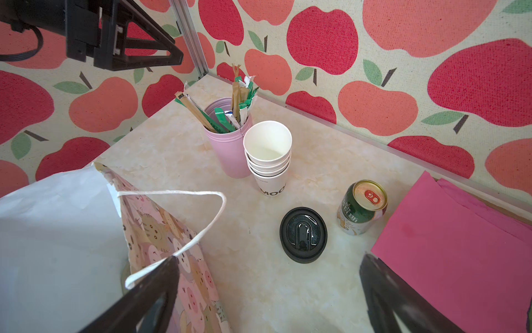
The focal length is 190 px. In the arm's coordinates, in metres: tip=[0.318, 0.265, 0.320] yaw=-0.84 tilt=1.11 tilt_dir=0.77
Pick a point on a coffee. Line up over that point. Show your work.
Coffee: at (302, 234)
Going straight down, the gripper lands at: (280, 296)
Error right in the image ≈ 0.046 m
Error up in the image ≈ 0.083 m
Image right, in the arm's axes = (cos(yaw), sin(yaw)) = (cos(-0.84), sin(-0.84)) = (0.667, -0.745)
Image up, in the arm's axes = (-sin(yaw), cos(yaw)) = (0.745, 0.667)
Move = error right × image right + error up × image up = 0.046 × (0.667, -0.745) + 0.083 × (0.745, 0.667) = (0.093, 0.021) m
Goal = tip + move = (0.318, 0.265) + (0.093, 0.021) = (0.411, 0.286) m
Distance to move = √(0.093² + 0.021²) = 0.095 m
Lined up before the move (within 0.02 m)? 0.095 ≥ 0.02, so no
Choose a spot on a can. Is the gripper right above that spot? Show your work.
Can: at (362, 207)
Going straight down, the gripper lands at: (280, 296)
Error right in the image ≈ 0.139 m
Error up in the image ≈ 0.105 m
Image right, in the arm's axes = (cos(yaw), sin(yaw)) = (cos(-0.84), sin(-0.84)) = (0.667, -0.745)
Image up, in the arm's axes = (-sin(yaw), cos(yaw)) = (0.745, 0.667)
Move = error right × image right + error up × image up = 0.139 × (0.667, -0.745) + 0.105 × (0.745, 0.667) = (0.171, -0.034) m
Goal = tip + move = (0.318, 0.265) + (0.171, -0.034) = (0.489, 0.231) m
Distance to move = √(0.171² + (-0.034)²) = 0.174 m
Lined up (within 0.02 m)? 0.174 ≥ 0.02, so no
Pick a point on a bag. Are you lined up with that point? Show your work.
Bag: at (161, 230)
Going straight down, the gripper lands at: (280, 296)
Error right in the image ≈ -0.152 m
Error up in the image ≈ 0.061 m
Image right, in the arm's axes = (cos(yaw), sin(yaw)) = (cos(-0.84), sin(-0.84)) = (0.667, -0.745)
Image up, in the arm's axes = (-sin(yaw), cos(yaw)) = (0.745, 0.667)
Move = error right × image right + error up × image up = -0.152 × (0.667, -0.745) + 0.061 × (0.745, 0.667) = (-0.056, 0.154) m
Goal = tip + move = (0.318, 0.265) + (-0.056, 0.154) = (0.262, 0.419) m
Distance to move = √((-0.056)² + 0.154²) = 0.164 m
Lined up (within 0.02 m)? 0.164 ≥ 0.02, so no
